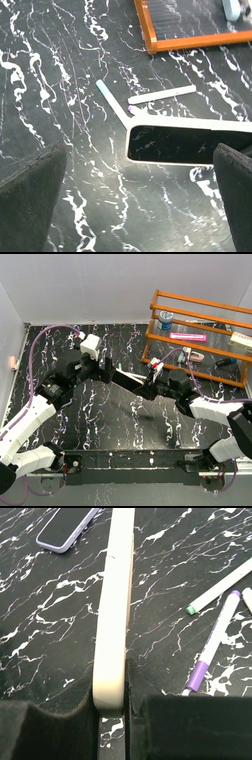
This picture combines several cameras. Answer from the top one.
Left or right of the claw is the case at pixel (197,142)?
Pretty sure it's right.
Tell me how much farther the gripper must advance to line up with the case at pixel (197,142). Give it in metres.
The case at pixel (197,142) is 0.062 metres ahead.
